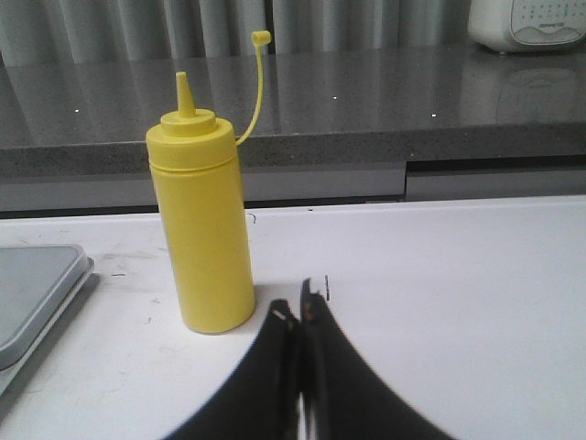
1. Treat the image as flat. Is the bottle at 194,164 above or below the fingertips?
above
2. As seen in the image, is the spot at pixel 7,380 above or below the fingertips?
below
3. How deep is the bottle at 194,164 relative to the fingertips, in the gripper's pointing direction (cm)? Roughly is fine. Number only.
19
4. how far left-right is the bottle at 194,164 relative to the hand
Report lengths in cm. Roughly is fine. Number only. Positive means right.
-7
